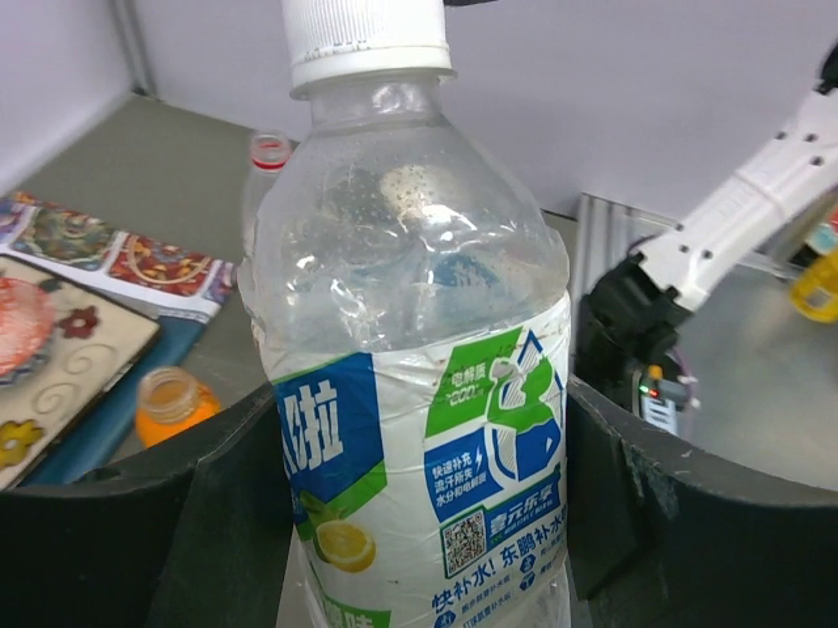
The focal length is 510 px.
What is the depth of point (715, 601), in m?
0.064
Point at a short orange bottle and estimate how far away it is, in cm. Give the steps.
Pixel: (173, 402)
Endpoints: (136, 416), (200, 384)
Span in the image = sqrt((200 - 136)^2 + (416 - 384)^2) = 72 px
Actual span ≈ 5.3 cm
Distance = focal length * actual span / span in the image = 510 * 5.3 / 72 = 37.5 cm
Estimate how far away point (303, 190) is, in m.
0.092
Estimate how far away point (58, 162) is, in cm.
66.6
